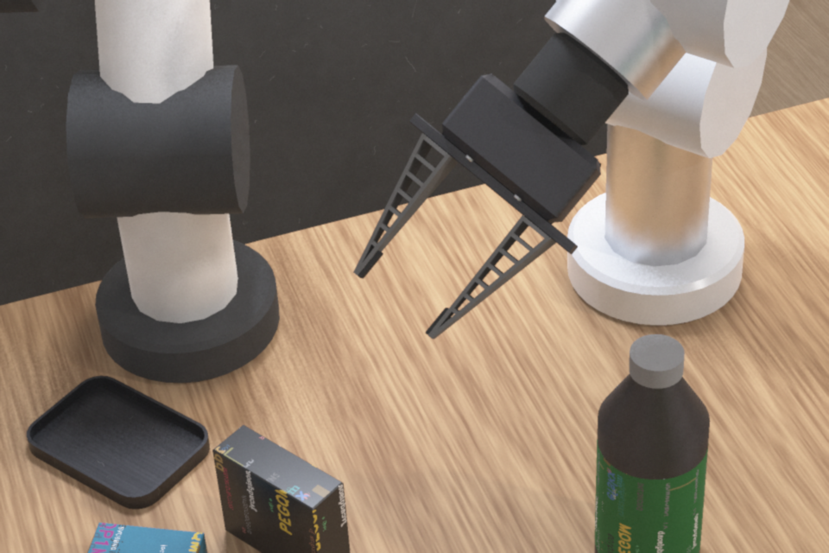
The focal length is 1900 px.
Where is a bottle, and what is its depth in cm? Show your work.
Position in the image: (651, 456)
Edges: (596, 442), (707, 445)
Size in the image = √((707 - 596)² + (445 - 442)²) = 111 px
Actual size ≈ 6.2 cm
Depth = focal length · actual size / size in the image = 1900 · 6.2 / 111 = 106.1 cm
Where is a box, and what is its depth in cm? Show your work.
Position in the image: (278, 498)
Edges: (215, 467), (349, 545)
Size in the image = √((349 - 215)² + (545 - 467)²) = 155 px
Actual size ≈ 9.3 cm
Depth = focal length · actual size / size in the image = 1900 · 9.3 / 155 = 114.0 cm
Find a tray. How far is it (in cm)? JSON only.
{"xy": [118, 441], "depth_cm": 123.9}
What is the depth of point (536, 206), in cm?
101.0
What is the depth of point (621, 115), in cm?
122.3
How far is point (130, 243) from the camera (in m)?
1.25
